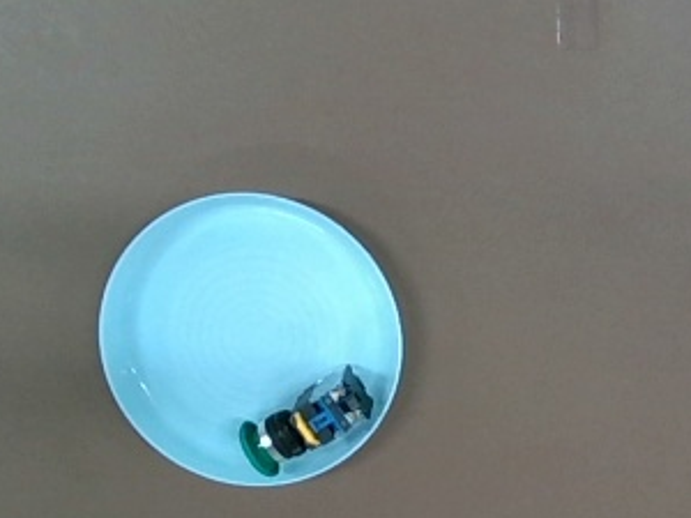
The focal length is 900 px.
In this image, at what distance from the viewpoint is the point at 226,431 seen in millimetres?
589

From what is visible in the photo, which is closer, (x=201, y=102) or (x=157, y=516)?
(x=201, y=102)

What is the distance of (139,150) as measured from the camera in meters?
0.570

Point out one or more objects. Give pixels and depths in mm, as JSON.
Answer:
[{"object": "glossy pale blue plate", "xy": [196, 309], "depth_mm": 579}]

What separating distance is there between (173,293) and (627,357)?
28.8 centimetres

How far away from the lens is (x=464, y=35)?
52.8 cm

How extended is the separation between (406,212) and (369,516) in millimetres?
205

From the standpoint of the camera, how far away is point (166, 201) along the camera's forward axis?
573mm

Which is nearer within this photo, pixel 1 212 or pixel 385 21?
pixel 385 21

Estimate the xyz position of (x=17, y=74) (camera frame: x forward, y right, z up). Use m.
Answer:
(0.572, -0.193, 0.109)

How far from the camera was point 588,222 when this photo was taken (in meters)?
0.535

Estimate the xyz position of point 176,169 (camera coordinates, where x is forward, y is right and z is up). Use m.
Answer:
(0.569, -0.101, 0.054)

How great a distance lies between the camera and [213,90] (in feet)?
1.821

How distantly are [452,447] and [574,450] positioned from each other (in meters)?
0.079

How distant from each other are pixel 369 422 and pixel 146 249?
0.174 metres

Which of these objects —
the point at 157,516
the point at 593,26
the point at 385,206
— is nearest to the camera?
the point at 593,26

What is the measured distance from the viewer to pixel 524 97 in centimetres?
52.8

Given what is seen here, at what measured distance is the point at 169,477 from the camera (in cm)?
60.4
